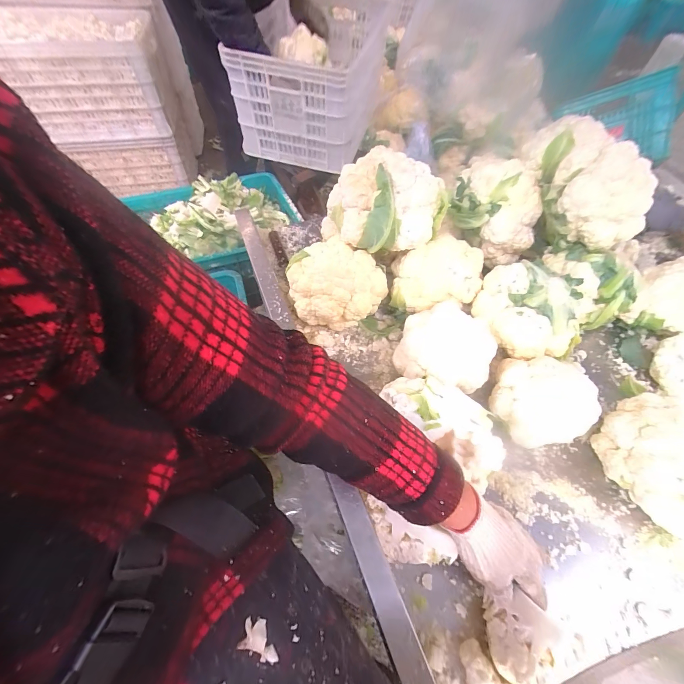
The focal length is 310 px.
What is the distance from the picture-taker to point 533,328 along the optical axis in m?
0.489

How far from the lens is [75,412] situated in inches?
5.21

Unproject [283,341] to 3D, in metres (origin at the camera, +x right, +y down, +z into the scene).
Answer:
(-0.050, -0.001, 0.266)

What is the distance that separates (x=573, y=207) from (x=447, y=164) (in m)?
0.741

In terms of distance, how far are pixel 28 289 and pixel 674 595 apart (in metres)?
0.722

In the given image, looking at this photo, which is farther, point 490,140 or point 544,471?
point 490,140

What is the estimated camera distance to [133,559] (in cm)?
18.9

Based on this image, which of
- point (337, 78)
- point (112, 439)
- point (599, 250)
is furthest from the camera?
point (337, 78)

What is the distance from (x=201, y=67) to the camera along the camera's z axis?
945 millimetres

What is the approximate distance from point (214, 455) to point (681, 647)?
0.503 metres

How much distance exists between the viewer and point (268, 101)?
0.818 meters

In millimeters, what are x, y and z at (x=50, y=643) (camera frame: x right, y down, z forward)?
(-124, 129, 133)

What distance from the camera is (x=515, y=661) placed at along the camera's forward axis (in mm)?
323

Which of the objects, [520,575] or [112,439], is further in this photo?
[520,575]

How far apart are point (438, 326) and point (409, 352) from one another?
0.206 feet

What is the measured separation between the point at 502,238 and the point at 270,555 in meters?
0.631

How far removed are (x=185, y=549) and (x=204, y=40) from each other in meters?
1.116

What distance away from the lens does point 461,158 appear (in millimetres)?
1076

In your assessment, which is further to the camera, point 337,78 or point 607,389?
point 337,78

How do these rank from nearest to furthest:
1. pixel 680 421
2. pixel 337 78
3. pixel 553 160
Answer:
pixel 680 421 → pixel 553 160 → pixel 337 78

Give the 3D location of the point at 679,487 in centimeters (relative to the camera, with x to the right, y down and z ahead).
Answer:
(42.8, 18.5, 39.4)

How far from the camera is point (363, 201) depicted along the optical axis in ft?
1.593

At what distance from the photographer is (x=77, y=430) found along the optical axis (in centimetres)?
13.7
